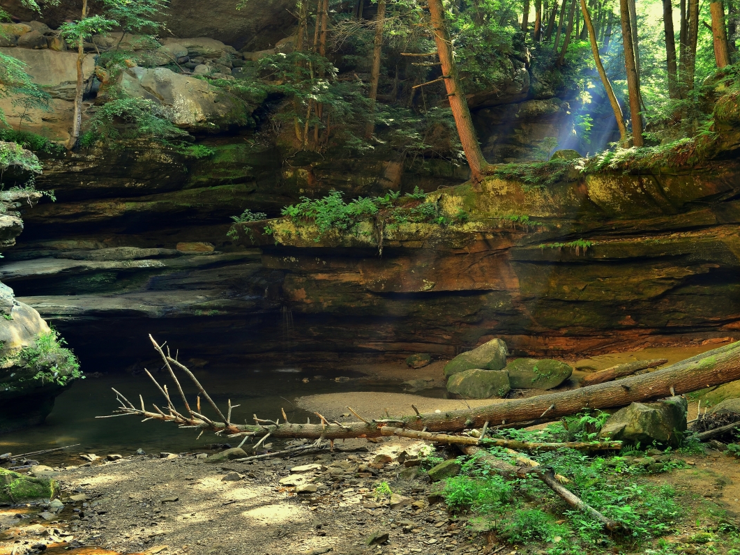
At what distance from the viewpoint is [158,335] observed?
1892cm

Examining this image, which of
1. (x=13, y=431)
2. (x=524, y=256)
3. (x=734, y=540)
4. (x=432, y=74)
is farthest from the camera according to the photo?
(x=432, y=74)

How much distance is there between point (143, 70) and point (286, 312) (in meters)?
10.5

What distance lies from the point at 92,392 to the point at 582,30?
2951 centimetres

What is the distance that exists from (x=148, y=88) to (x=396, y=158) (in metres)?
9.61

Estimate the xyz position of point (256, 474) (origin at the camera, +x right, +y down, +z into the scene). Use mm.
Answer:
(-1813, 3155, 8200)

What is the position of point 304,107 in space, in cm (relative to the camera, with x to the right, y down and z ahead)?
(-260, -679, 2041)

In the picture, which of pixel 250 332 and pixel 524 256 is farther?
pixel 250 332

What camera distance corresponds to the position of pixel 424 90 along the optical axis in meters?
22.9

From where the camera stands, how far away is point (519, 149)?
80.0ft

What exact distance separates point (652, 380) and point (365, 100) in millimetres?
15454

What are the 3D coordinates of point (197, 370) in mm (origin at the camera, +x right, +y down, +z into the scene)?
(-6606, 3566, 19692)

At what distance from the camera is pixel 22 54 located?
19.4m

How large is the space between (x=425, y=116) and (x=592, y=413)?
15910 millimetres

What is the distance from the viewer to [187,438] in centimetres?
1086

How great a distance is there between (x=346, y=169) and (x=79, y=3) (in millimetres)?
13649

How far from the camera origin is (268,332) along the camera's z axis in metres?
19.5

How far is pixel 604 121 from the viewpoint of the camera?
28910mm

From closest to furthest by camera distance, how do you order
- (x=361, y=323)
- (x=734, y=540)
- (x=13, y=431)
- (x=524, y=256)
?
(x=734, y=540)
(x=13, y=431)
(x=524, y=256)
(x=361, y=323)

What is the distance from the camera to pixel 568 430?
6964mm

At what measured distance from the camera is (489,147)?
2402cm

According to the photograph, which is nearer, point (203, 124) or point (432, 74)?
point (203, 124)

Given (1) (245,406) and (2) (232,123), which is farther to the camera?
(2) (232,123)
